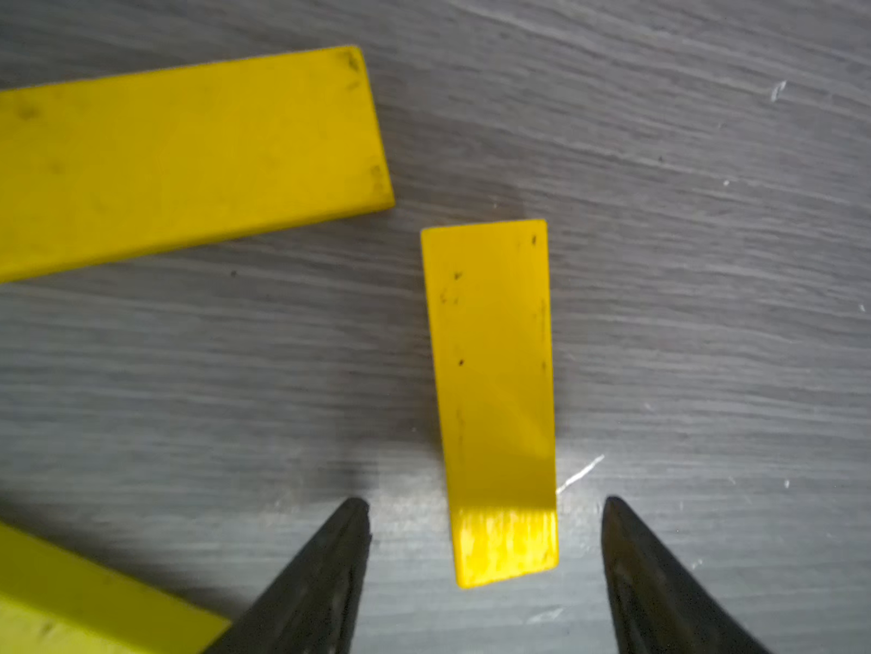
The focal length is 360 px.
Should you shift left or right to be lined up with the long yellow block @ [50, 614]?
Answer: Left.
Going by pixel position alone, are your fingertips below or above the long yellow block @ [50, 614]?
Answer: Above.
